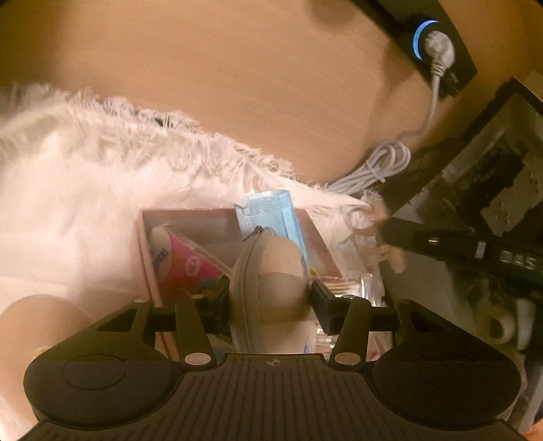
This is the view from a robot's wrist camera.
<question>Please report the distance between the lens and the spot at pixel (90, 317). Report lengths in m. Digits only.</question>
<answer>0.170</answer>
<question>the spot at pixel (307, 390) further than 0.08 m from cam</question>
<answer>no</answer>
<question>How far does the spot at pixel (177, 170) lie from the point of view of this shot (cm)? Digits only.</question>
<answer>24.9</answer>
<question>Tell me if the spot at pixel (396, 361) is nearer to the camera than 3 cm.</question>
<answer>no</answer>
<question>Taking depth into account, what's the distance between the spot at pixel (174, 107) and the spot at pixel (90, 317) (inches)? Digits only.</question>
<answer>9.2</answer>
